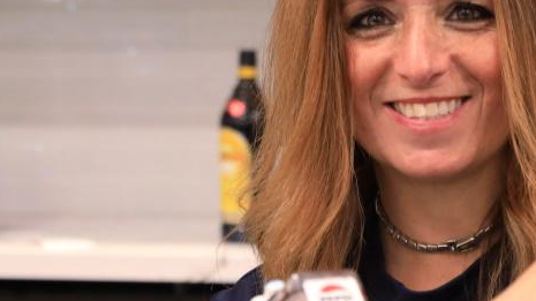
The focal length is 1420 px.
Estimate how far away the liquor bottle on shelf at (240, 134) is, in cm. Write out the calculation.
Edges: (240, 50), (240, 243)
Actual size ≈ 32.8 cm
Apparent size = 243 - 50 = 193 px
Depth = focal length × actual size / apparent size = 1420 × 32.8 / 193 = 241.3 cm
